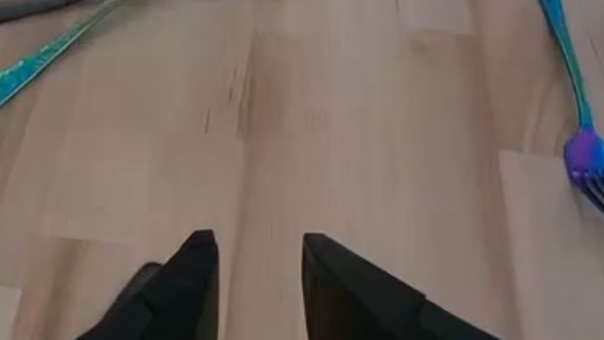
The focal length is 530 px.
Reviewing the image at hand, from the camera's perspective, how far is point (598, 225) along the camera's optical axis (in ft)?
0.968

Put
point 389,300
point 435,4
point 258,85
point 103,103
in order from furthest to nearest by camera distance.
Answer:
1. point 435,4
2. point 258,85
3. point 103,103
4. point 389,300

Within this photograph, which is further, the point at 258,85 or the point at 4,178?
the point at 258,85

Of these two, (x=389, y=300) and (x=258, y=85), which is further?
(x=258, y=85)

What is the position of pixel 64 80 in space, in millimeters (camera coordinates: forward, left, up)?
(268, 128, 48)

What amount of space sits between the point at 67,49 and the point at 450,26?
0.746ft

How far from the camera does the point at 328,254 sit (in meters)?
0.097

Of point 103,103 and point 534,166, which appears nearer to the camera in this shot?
point 103,103

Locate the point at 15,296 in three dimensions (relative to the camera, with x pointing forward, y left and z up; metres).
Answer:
(0.217, 0.126, -0.056)

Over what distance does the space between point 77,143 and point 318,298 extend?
200 mm

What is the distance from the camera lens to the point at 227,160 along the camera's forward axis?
26.8 centimetres

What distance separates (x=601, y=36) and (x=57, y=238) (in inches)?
13.54

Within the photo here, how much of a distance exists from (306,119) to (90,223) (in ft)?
0.410

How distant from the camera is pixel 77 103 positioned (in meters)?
0.264

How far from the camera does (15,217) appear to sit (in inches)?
9.11

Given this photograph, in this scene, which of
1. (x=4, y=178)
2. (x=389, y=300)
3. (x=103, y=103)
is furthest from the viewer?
(x=103, y=103)

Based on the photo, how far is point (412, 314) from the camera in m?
0.075

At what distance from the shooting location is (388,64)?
315 mm

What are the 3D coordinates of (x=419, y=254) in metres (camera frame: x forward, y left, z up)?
(0.267, -0.056, -0.041)

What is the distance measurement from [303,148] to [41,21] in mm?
165

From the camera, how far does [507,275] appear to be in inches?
10.71

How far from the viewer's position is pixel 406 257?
26.5cm

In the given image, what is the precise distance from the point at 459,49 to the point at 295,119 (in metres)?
0.115
